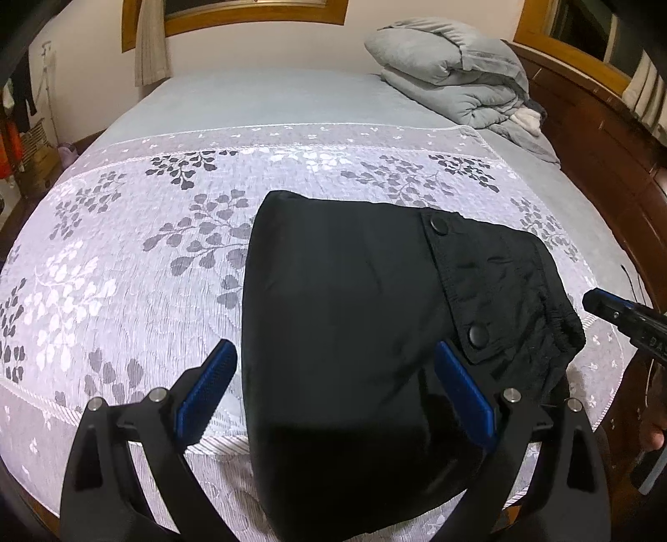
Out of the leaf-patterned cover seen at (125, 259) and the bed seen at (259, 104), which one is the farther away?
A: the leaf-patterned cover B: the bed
B: the bed
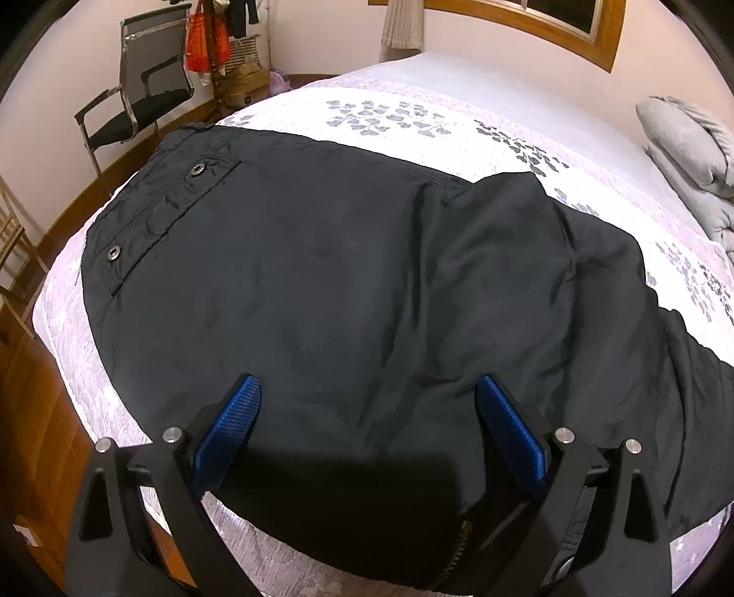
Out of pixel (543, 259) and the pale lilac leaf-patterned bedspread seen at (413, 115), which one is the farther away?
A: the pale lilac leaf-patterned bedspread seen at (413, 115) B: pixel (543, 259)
A: the pale lilac leaf-patterned bedspread seen at (413, 115)
